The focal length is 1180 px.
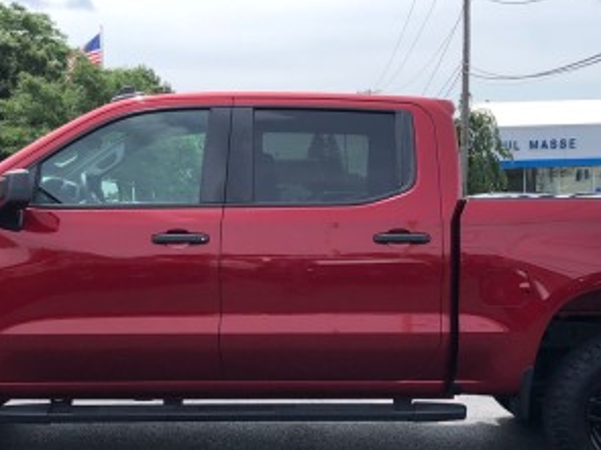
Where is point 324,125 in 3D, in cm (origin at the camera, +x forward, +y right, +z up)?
(617, 13, 51)

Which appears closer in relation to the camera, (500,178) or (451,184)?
(451,184)

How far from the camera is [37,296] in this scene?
230 inches

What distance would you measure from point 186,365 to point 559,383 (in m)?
1.89

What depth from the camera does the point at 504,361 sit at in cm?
592

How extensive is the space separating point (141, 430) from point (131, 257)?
2.04 meters

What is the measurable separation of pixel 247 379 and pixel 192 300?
0.51 metres

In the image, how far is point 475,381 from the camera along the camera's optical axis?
597cm

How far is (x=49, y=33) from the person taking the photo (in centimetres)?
7320

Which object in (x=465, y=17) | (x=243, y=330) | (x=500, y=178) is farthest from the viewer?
(x=500, y=178)

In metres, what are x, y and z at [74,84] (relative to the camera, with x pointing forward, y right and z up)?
(63.00, -11.90, 7.36)

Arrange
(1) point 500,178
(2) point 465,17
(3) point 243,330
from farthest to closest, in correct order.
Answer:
(1) point 500,178, (2) point 465,17, (3) point 243,330

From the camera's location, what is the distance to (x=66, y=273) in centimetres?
584

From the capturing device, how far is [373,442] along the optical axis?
7.22 meters

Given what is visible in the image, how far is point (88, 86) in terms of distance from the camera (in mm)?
63937

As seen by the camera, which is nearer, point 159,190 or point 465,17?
point 159,190

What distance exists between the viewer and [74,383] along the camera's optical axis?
596 cm

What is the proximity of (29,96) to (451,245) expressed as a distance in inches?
2122

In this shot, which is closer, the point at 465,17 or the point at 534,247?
the point at 534,247

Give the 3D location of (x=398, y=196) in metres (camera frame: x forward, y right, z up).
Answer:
(5.97, 0.49, 0.14)

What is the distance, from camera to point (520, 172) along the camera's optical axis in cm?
5699

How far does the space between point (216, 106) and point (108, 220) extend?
823 mm

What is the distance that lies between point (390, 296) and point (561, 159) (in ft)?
169
